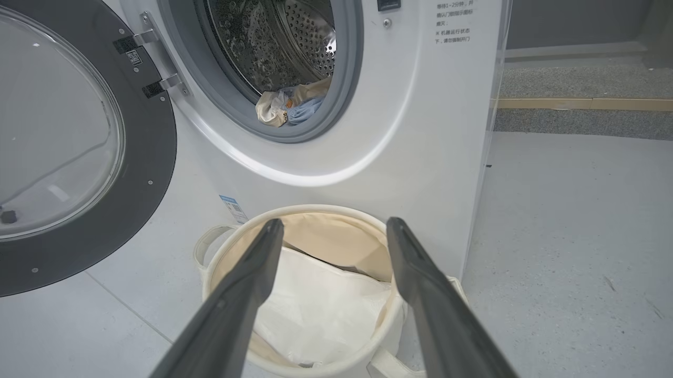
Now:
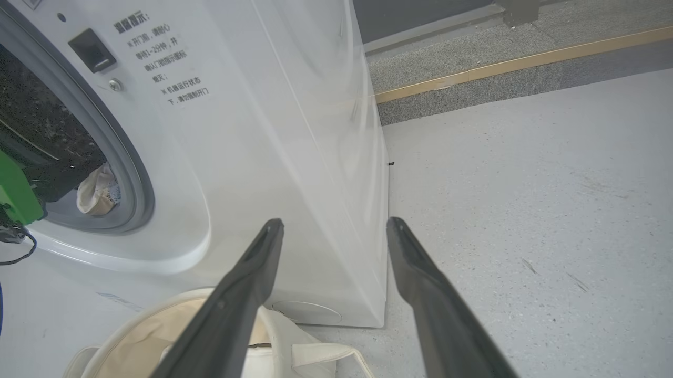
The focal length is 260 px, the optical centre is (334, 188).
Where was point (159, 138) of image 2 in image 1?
[389, 69]
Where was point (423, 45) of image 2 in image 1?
[548, 65]
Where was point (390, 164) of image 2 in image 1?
[487, 166]
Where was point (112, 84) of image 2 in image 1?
[387, 22]
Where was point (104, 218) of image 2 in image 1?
[284, 127]
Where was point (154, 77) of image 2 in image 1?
[438, 22]
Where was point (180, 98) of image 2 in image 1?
[445, 40]
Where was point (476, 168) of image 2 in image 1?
[576, 190]
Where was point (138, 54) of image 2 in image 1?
[439, 5]
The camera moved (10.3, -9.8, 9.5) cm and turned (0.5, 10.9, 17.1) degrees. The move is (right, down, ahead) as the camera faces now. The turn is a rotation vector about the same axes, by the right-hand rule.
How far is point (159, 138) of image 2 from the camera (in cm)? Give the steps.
Same point in image 1: (389, 69)
Lens distortion: small
Without the rotation = (389, 69) rotated by (-0.5, -10.9, -17.1) degrees = (303, 69)
Shift in x = 303 − 159 = 144 px
Pixels from centre = 303 − 334 = -31 px
Depth = (focal length × move right − pixels from centre × move ahead) ÷ shift = (260 × 10.3 − (-31) × 9.5) ÷ 144 = (2678 − (-294.5)) ÷ 144 = 2972.5 ÷ 144 = 20.6 cm
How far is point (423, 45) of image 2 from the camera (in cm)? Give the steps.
Same point in image 1: (548, 65)
Lens distortion: too large to triangulate
Depth by eye ≈ 91.0 cm
